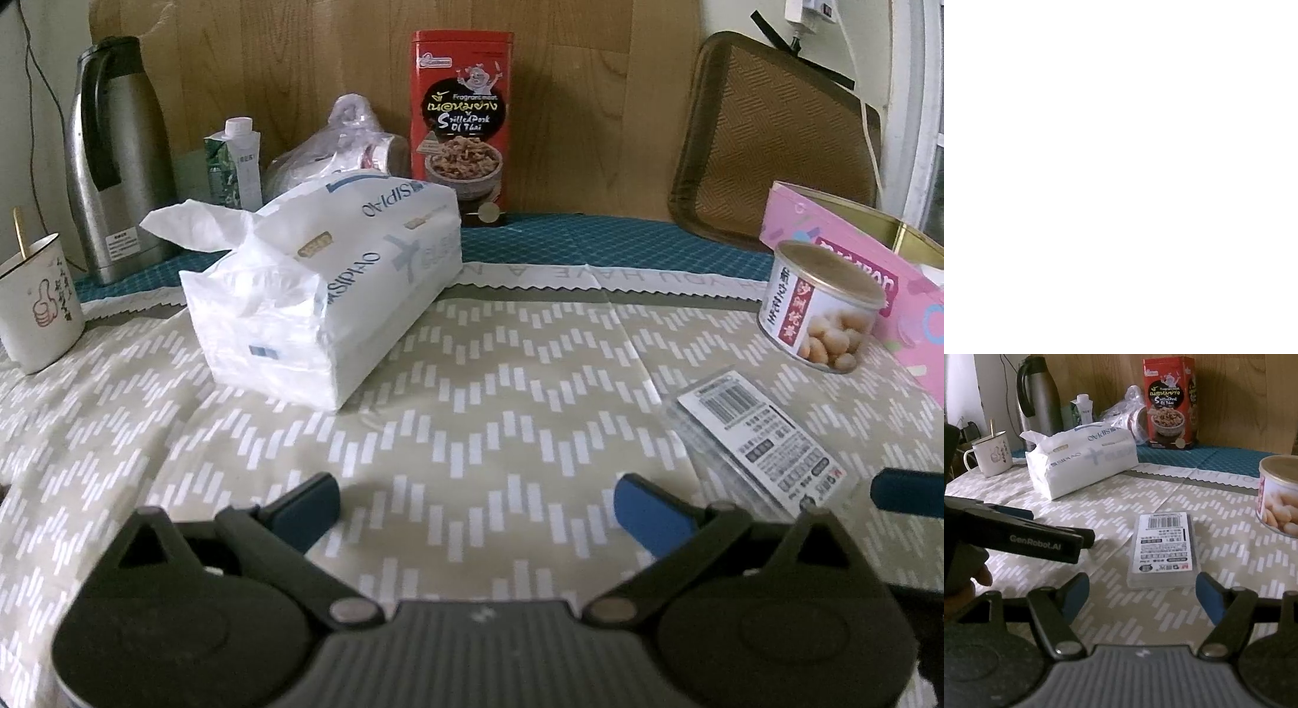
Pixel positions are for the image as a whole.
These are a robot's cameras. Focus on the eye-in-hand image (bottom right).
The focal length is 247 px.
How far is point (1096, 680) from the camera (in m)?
0.045
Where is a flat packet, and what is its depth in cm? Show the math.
Location: (1164, 547)
Endpoints: (1130, 551), (1194, 549)
Apparent span = sqrt((1194 - 1130)**2 + (551 - 549)**2) = 64 px
Physical span ~ 5.0 cm
Depth = focal length * physical span / apparent span = 247 * 5.0 / 64 = 19.3 cm
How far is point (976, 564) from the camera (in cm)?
14.6
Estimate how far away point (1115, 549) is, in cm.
20.8
